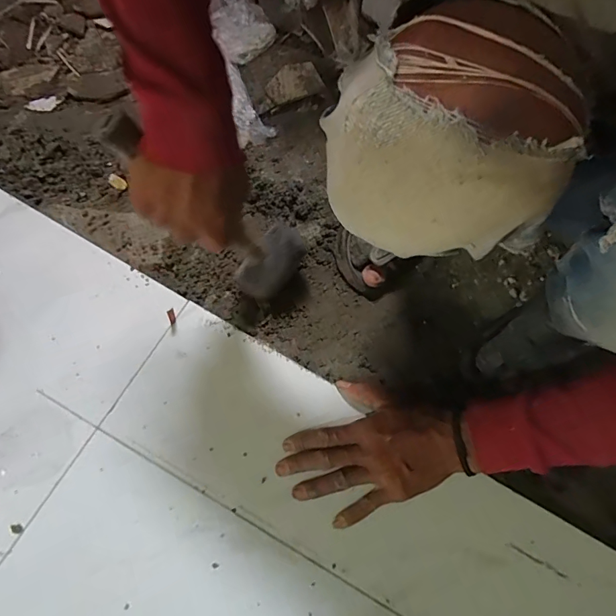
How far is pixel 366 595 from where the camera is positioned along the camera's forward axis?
446 mm

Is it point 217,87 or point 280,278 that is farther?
point 280,278

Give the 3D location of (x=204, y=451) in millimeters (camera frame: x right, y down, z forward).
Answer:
(-109, 150, 485)

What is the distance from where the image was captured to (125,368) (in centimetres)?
51.0

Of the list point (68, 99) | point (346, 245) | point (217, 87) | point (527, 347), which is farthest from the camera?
point (68, 99)

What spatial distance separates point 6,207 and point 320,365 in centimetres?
45.4

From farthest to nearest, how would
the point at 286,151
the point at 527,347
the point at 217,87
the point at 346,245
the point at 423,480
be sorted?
the point at 286,151 → the point at 346,245 → the point at 527,347 → the point at 423,480 → the point at 217,87

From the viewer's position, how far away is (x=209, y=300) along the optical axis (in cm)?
53.4

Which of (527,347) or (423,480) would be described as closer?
(423,480)

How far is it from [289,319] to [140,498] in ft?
0.80

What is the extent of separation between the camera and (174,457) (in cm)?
48.3

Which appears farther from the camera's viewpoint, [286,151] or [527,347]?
[286,151]

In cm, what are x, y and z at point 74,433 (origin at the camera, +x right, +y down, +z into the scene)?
(-25.0, 13.2, 49.2)

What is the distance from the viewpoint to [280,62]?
725mm

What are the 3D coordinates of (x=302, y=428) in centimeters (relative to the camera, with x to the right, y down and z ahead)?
(-0.5, 12.9, 48.7)

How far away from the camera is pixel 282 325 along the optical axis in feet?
1.75

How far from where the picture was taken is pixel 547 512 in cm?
46.2

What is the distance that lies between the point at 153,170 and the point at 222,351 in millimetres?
247

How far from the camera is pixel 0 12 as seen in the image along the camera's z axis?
0.79 meters

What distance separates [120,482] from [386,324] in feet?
1.14

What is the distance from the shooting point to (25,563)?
0.46 m

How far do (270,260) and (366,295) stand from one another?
5.91 inches

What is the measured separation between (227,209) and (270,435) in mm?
265
